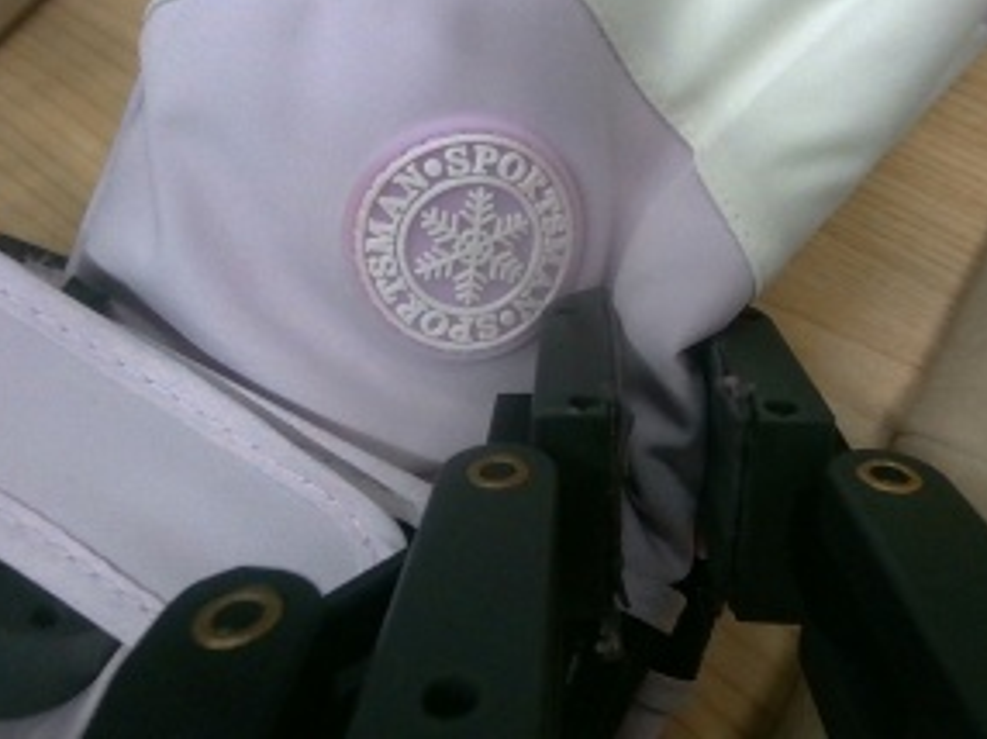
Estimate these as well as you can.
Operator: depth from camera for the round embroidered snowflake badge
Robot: 9 cm from the camera.
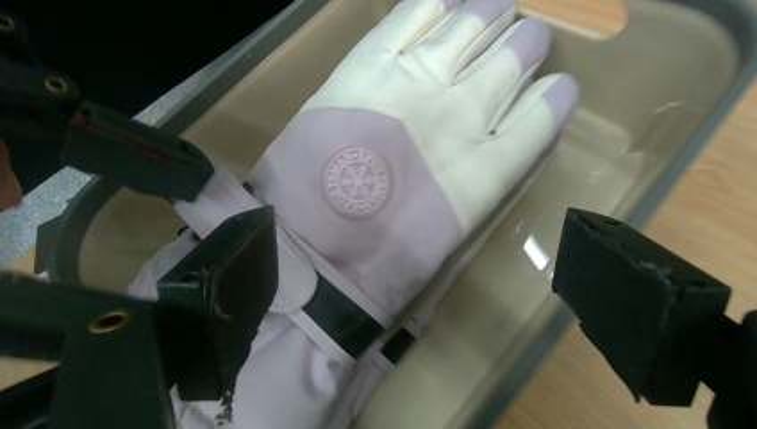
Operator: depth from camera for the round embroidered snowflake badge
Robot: 16 cm from the camera.
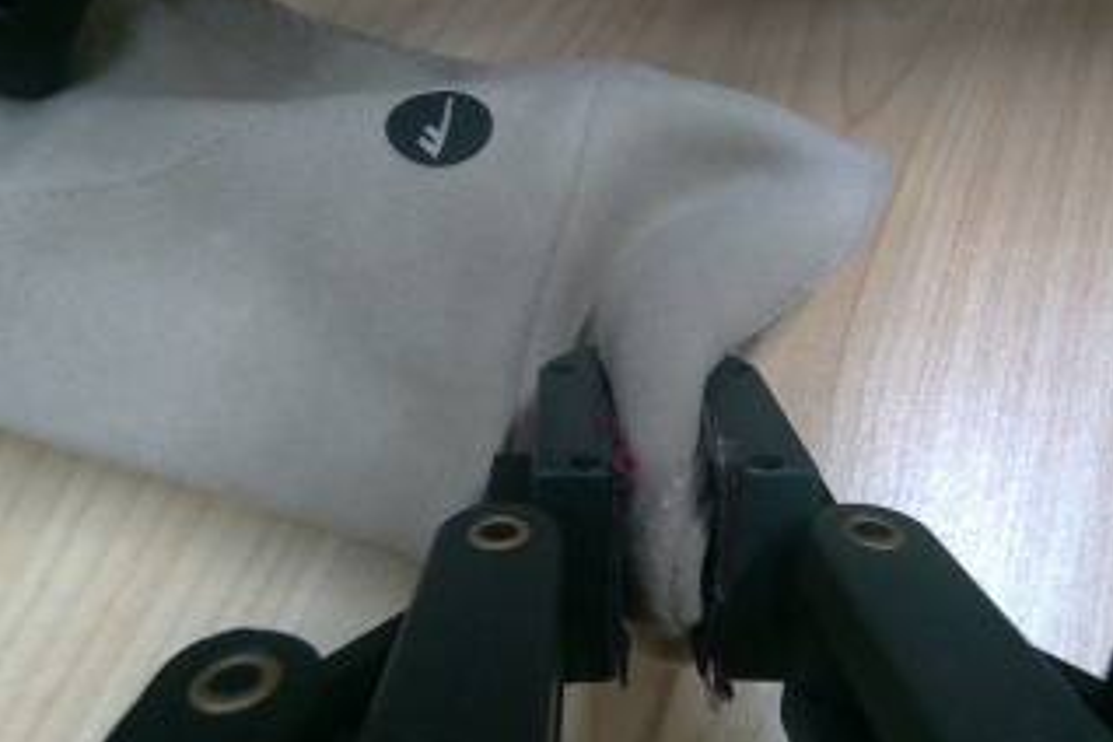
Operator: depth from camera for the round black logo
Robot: 13 cm from the camera.
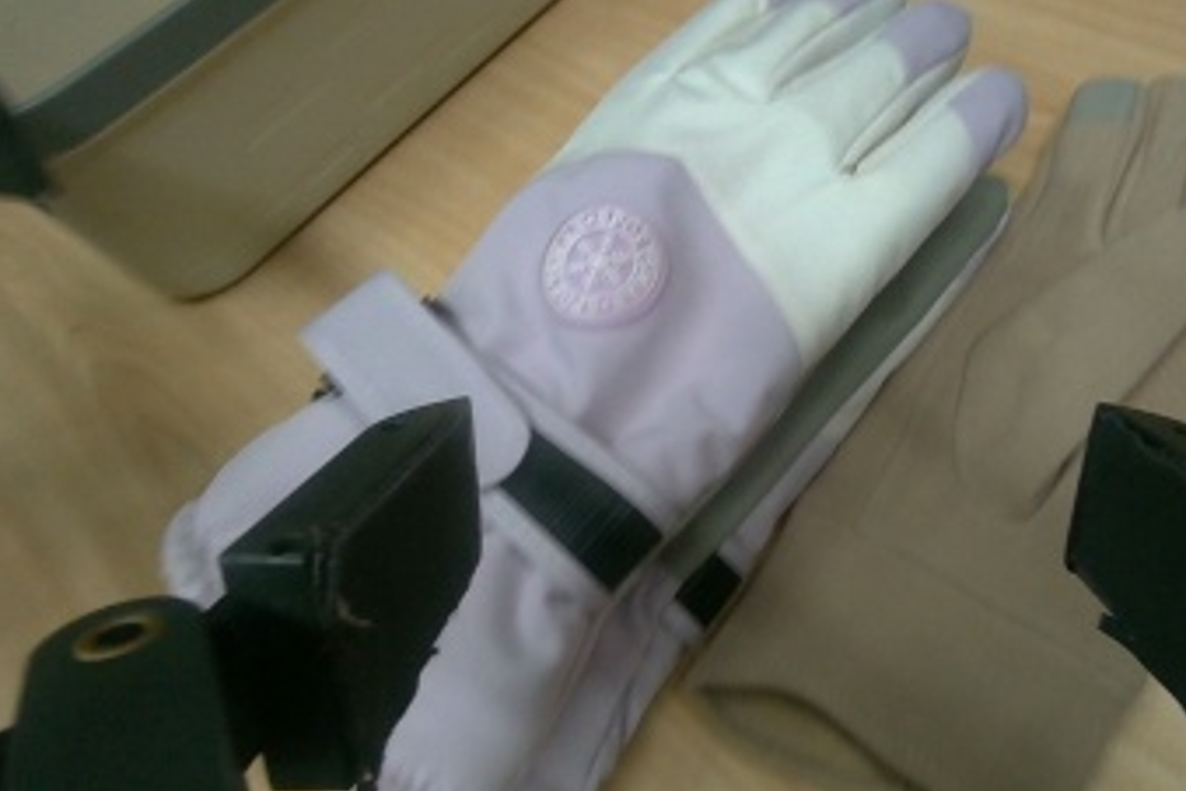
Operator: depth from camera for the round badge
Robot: 17 cm from the camera.
